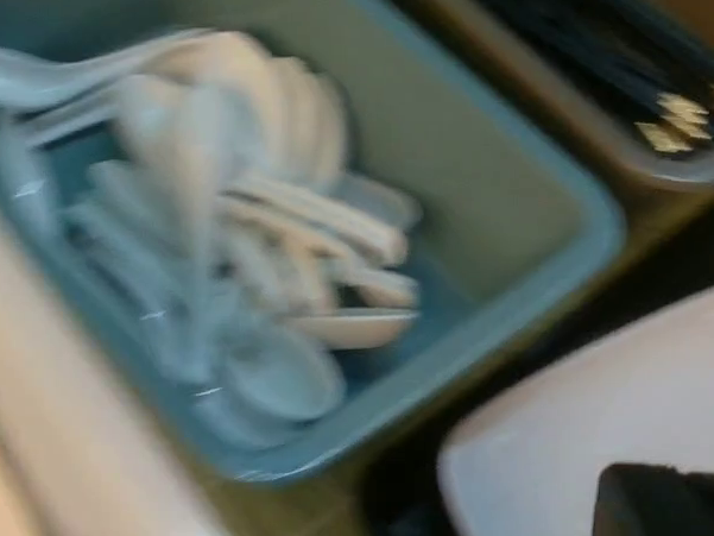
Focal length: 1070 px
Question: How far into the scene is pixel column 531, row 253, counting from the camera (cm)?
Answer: 50.1 centimeters

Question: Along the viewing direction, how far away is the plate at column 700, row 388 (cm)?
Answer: 52.4 centimeters

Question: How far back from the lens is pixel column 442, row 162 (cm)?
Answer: 51.6 centimeters

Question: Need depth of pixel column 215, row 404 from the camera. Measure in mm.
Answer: 464 millimeters

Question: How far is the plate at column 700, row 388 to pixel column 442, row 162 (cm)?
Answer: 16.2 centimeters

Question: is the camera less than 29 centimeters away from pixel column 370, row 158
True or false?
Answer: false

